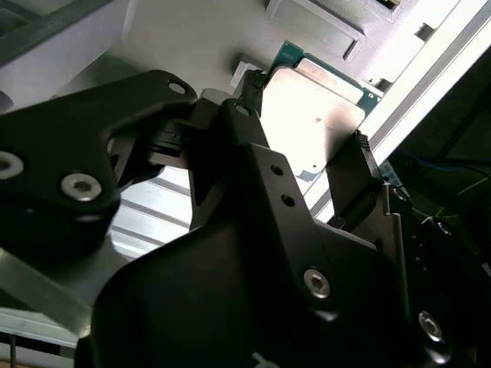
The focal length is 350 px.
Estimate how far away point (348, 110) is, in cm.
14.5
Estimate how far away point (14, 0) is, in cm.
19.8
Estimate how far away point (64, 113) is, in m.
0.076
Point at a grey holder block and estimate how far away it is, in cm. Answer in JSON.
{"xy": [47, 50], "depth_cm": 12.4}
